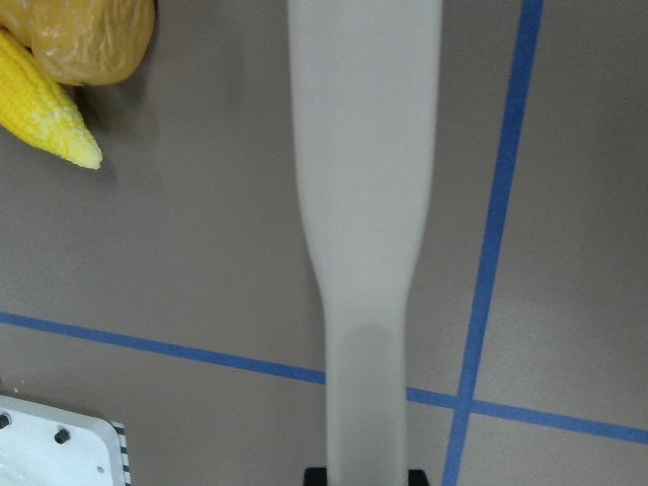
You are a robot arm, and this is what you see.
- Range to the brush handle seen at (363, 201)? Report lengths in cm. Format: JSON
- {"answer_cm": 12.7}
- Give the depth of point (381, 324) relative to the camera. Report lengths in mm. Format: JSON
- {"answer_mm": 136}
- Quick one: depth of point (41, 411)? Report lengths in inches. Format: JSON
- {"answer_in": 15.8}
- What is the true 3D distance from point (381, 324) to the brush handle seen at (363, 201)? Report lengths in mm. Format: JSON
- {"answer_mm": 37}
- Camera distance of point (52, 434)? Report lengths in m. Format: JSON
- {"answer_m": 0.399}
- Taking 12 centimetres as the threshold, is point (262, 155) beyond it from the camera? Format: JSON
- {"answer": true}
